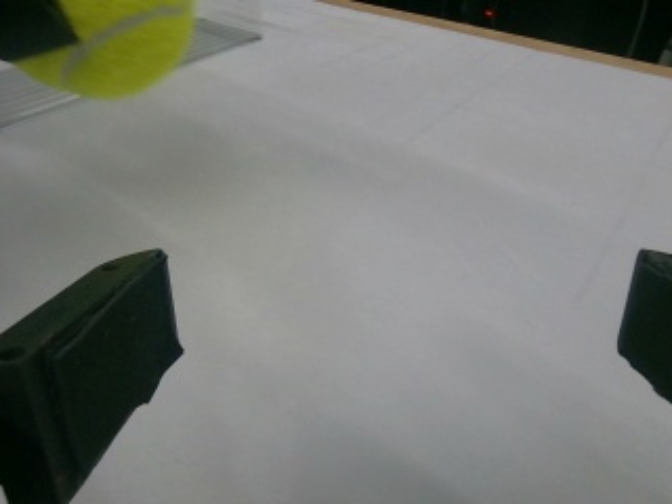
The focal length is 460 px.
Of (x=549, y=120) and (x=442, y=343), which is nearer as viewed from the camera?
(x=442, y=343)

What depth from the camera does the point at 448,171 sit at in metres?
0.239

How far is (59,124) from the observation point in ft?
0.921

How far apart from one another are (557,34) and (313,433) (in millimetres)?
1708

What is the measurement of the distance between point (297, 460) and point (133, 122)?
0.236 m

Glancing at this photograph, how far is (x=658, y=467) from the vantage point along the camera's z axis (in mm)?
121

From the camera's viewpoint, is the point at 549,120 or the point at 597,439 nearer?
the point at 597,439

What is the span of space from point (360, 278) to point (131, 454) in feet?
0.314

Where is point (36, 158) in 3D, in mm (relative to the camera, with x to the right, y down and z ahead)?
(-161, -50, 252)

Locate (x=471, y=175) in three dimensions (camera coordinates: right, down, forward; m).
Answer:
(0.071, -0.040, 0.235)

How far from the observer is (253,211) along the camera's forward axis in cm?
21.4

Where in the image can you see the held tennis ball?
(112, 43)

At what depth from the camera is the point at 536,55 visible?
0.377 meters

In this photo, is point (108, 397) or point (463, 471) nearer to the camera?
point (108, 397)

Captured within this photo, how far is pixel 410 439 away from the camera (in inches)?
5.10

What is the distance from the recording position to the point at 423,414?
0.444 feet

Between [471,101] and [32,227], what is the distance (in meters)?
0.262

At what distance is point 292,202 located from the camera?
219 mm
